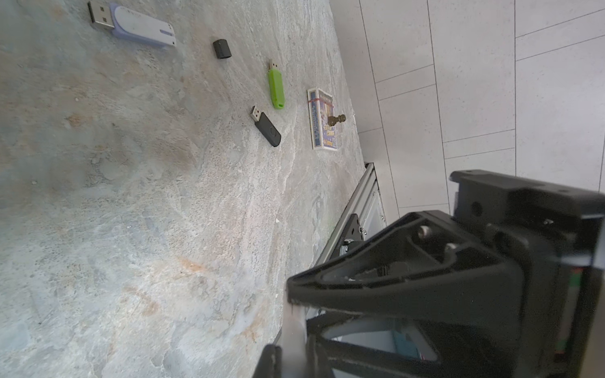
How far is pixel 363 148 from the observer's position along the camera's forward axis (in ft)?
2.298

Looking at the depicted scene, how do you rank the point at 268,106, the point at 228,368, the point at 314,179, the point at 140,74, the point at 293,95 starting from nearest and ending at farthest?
the point at 140,74, the point at 228,368, the point at 268,106, the point at 293,95, the point at 314,179

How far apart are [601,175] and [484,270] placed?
0.702m

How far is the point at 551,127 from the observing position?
0.551 m

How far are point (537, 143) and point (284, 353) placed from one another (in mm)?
696

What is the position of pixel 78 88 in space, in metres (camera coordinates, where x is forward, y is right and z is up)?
(0.160, -0.133, 0.055)

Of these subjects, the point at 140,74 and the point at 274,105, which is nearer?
the point at 140,74

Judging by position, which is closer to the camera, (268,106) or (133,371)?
(133,371)

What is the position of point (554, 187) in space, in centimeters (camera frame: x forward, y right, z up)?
(10.4, 9.4, 0.0)

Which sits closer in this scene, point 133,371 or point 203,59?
point 133,371

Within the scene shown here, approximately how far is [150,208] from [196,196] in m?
0.041

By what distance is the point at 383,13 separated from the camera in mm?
565

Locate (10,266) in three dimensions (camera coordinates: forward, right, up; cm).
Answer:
(12.6, -14.1, -3.5)

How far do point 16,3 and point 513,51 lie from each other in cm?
67.5

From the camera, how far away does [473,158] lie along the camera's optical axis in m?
0.622

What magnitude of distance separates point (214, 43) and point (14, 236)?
207 mm

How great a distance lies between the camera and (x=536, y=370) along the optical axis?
99 millimetres

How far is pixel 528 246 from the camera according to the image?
9.4 centimetres

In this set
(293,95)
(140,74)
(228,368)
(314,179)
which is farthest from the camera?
(314,179)

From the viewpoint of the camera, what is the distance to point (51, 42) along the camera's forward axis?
0.151m

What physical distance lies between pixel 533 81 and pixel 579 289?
594 millimetres

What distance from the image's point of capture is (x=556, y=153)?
1.853 ft

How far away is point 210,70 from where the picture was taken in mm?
254
